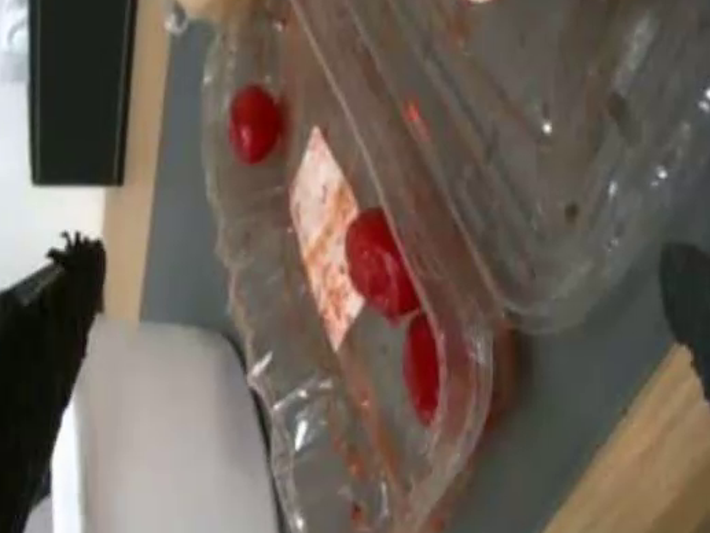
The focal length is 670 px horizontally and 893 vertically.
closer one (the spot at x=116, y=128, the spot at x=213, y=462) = The spot at x=213, y=462.
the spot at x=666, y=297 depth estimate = 12.6 centimeters.
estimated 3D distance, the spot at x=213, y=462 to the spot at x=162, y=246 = 26.6 centimeters.
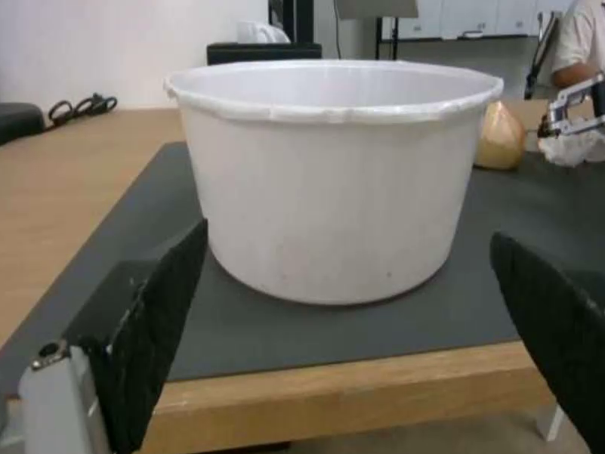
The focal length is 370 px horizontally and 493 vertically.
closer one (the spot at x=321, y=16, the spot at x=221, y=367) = The spot at x=221, y=367.
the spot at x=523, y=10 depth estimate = 274.0 centimeters.
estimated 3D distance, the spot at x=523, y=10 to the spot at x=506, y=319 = 323.4 centimeters.
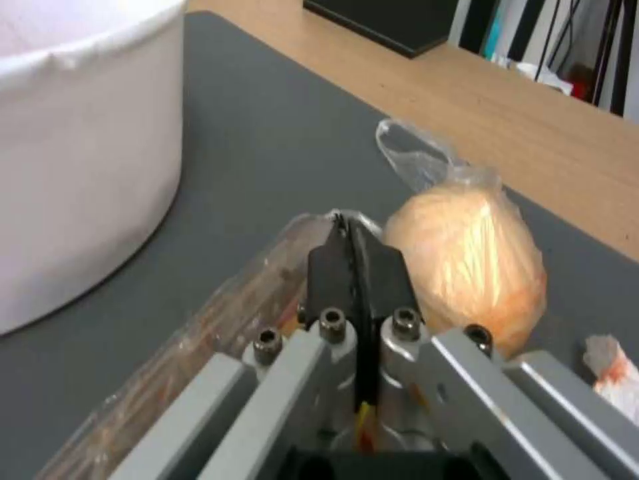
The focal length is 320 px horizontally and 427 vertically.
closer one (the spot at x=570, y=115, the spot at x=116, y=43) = The spot at x=116, y=43.
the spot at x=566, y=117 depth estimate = 37.5 centimeters.
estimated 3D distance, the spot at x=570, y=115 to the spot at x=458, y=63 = 14.2 centimeters.
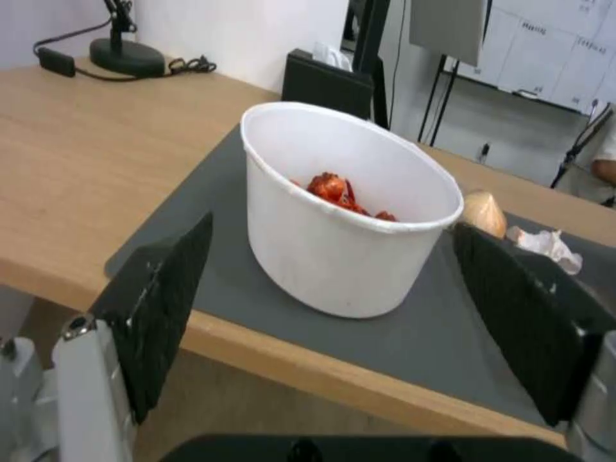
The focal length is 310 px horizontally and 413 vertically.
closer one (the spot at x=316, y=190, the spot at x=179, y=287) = The spot at x=179, y=287.
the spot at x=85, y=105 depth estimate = 50.1 centimeters.
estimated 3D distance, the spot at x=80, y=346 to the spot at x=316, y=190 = 33.4 centimeters.
